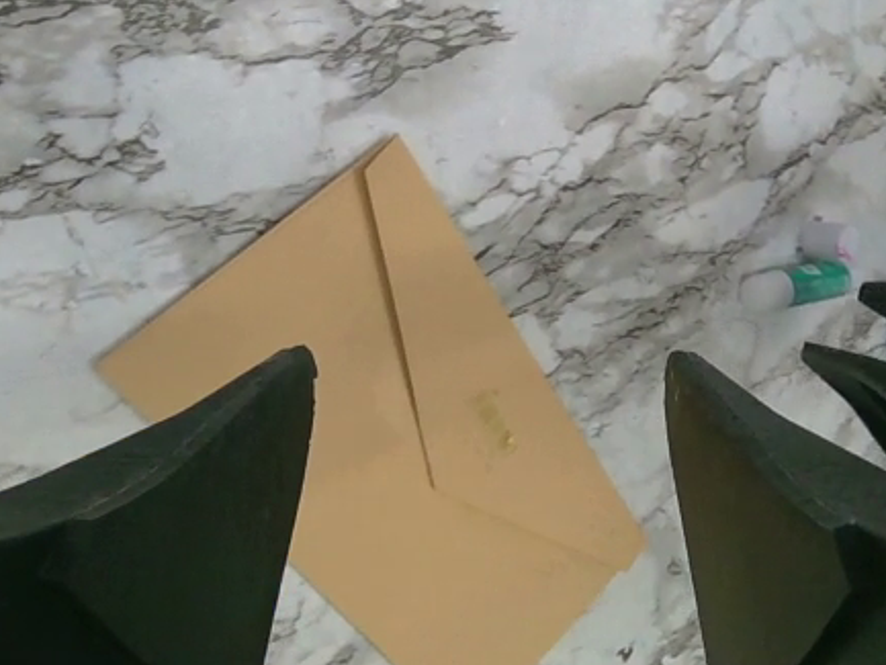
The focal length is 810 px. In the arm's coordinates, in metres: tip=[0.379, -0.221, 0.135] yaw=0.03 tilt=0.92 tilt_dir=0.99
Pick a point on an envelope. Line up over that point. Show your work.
Envelope: at (465, 524)
Where the gripper would land: (268, 281)
Error right in the picture: about 0.071 m
Error up in the picture: about -0.101 m
Picture right, in the arm's axes = (cos(yaw), sin(yaw)) = (cos(0.03), sin(0.03)) = (1.000, 0.030)
Picture up, in the arm's axes = (-sin(yaw), cos(yaw)) = (-0.030, 1.000)
Move = error right * picture right + error up * picture up = 0.071 * (1.000, 0.030) + (-0.101) * (-0.030, 1.000) = (0.074, -0.099) m
Goal = tip + move = (0.379, -0.221) + (0.074, -0.099) = (0.453, -0.320) m
Length of the move = sqrt(0.074^2 + (-0.099)^2) = 0.124 m
Lined up before moving (within 0.02 m)? 0.124 >= 0.02, so no
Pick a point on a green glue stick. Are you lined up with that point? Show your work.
Green glue stick: at (807, 283)
Where the gripper would land: (268, 281)
Error right in the picture: about 0.251 m
Error up in the picture: about -0.026 m
Picture right, in the arm's axes = (cos(yaw), sin(yaw)) = (cos(0.03), sin(0.03)) = (1.000, 0.030)
Picture up, in the arm's axes = (-sin(yaw), cos(yaw)) = (-0.030, 1.000)
Move = error right * picture right + error up * picture up = 0.251 * (1.000, 0.030) + (-0.026) * (-0.030, 1.000) = (0.252, -0.018) m
Goal = tip + move = (0.379, -0.221) + (0.252, -0.018) = (0.631, -0.239) m
Length of the move = sqrt(0.252^2 + (-0.018)^2) = 0.253 m
Lined up (within 0.02 m)? 0.253 >= 0.02, so no
